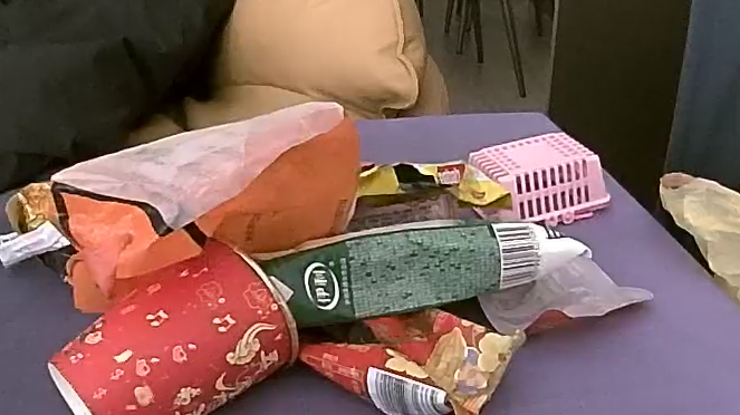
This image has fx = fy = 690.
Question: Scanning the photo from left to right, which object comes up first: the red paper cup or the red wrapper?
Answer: the red paper cup

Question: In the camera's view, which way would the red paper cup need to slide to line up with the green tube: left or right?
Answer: right

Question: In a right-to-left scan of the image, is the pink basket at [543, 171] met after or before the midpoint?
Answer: before

